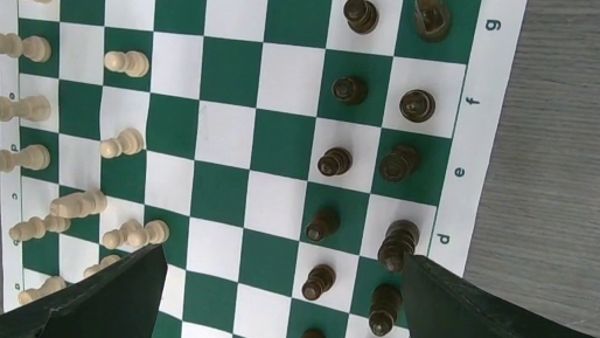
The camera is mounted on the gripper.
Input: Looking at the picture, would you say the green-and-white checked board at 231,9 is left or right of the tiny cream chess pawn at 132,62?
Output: Right
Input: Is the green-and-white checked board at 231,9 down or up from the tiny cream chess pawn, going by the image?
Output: Up
